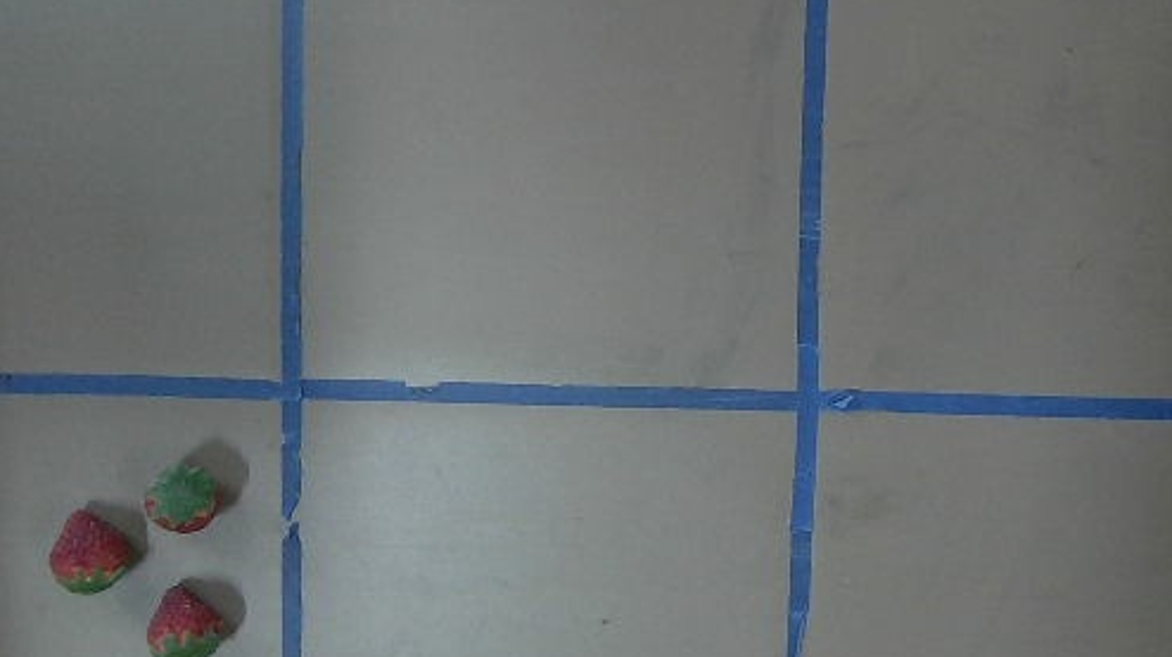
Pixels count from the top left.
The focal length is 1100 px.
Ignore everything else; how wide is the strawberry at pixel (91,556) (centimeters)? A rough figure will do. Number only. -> 3
